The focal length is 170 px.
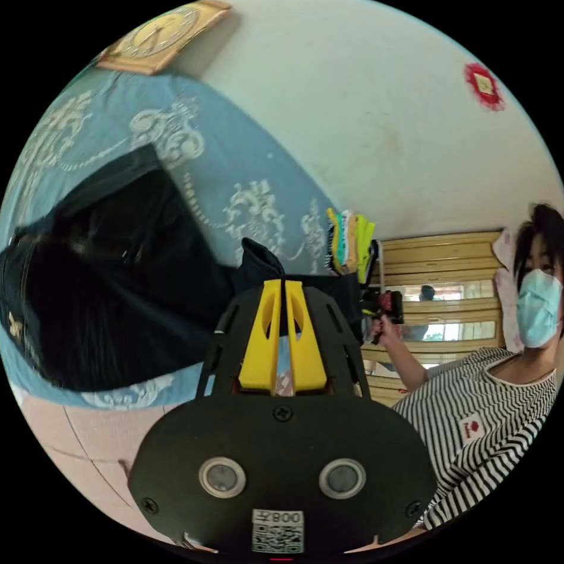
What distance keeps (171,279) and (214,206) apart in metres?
0.262

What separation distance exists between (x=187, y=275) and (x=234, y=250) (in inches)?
7.45

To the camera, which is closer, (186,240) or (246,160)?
(186,240)

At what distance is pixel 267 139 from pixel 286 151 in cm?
15.0

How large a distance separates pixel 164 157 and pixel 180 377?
627mm

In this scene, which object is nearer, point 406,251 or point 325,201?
point 325,201

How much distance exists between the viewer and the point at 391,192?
3.186 ft

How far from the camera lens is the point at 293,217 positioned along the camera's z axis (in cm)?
81.2

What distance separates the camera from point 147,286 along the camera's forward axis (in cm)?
31.4

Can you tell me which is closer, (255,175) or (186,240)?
(186,240)

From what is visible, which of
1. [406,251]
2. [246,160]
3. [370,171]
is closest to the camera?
[246,160]

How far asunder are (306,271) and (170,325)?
2.381 feet

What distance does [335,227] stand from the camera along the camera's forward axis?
1.141 metres

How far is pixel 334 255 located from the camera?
3.661ft

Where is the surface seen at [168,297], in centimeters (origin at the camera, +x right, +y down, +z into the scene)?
(-28.7, 3.7, 36.4)

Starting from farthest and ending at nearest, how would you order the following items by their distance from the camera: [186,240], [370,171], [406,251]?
1. [406,251]
2. [370,171]
3. [186,240]

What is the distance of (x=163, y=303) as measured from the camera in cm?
35.1

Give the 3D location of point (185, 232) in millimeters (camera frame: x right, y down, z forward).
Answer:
(-246, -128, 374)

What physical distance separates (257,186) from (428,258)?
6.301ft

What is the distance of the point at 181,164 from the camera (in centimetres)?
36.7

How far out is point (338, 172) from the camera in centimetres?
90.3

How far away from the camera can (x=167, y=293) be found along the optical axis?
0.363 m

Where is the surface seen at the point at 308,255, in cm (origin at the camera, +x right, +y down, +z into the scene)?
(14.8, -14.8, 93.2)
